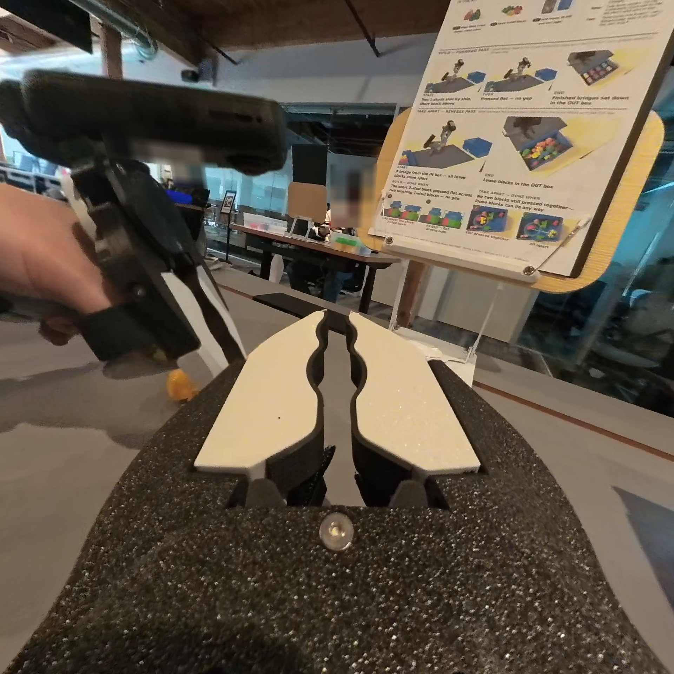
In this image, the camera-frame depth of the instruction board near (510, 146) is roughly 39cm.
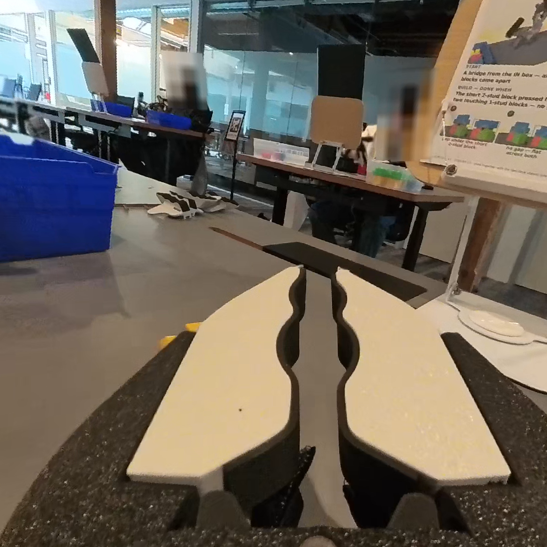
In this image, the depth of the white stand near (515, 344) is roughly 38cm.
